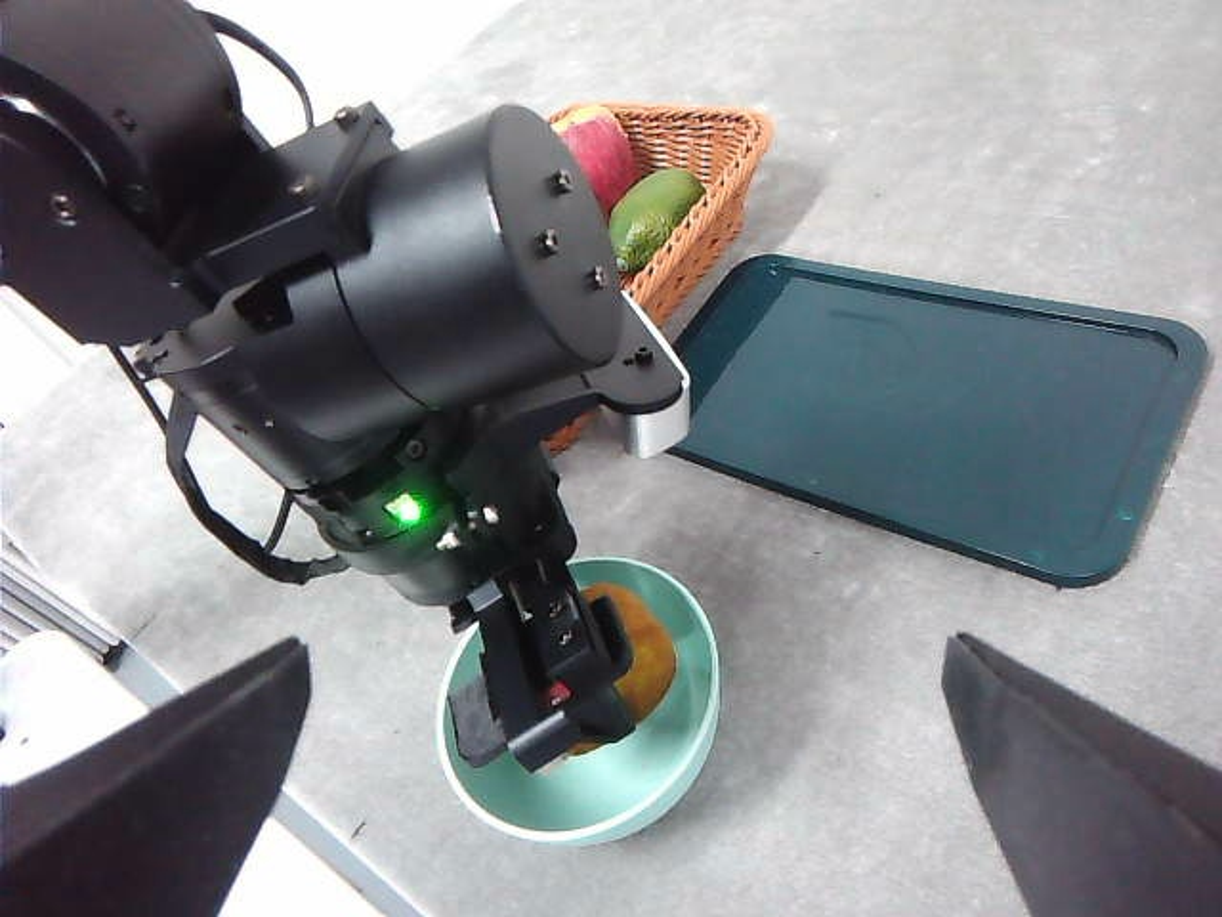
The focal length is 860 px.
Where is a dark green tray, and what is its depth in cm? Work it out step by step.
Position in the image: (934, 413)
Edges: (694, 316), (1170, 471)
Apparent size = sqrt((1170 - 694)^2 + (471 - 316)^2) = 501 px
Real size: about 27.0 cm
Distance from the camera = focal length * real size / apparent size = 860 * 27.0 / 501 = 46.3 cm
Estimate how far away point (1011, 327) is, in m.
0.46
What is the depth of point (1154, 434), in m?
0.40
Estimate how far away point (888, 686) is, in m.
0.36
